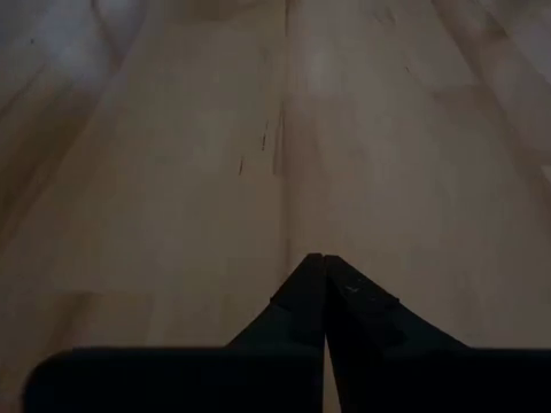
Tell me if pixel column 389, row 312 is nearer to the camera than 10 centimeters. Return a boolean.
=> true
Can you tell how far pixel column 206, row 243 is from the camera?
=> 16.1 centimeters
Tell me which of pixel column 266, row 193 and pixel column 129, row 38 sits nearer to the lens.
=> pixel column 266, row 193
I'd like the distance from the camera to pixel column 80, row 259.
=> 15.7 centimeters
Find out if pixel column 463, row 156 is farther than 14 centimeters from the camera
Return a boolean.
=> true
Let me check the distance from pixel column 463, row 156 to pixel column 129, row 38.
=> 25.0 centimeters
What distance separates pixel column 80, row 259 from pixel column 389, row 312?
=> 13.4 centimeters
